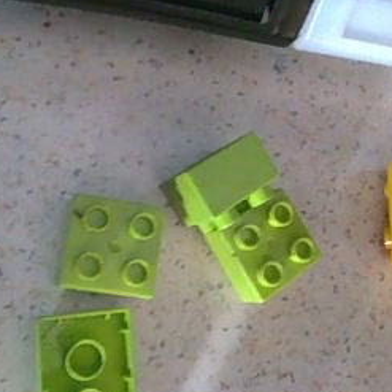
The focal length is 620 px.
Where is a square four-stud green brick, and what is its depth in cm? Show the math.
Pixel: (113, 246)
Edges: (65, 240), (159, 254)
Size in pixels = sqrt((159 - 65)^2 + (254 - 240)^2) = 95 px
True size ≈ 3.2 cm
Distance = focal length * true size / size in pixels = 620 * 3.2 / 95 = 20.9 cm
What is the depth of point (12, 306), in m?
0.211
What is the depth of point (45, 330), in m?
0.203
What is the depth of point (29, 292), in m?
0.214
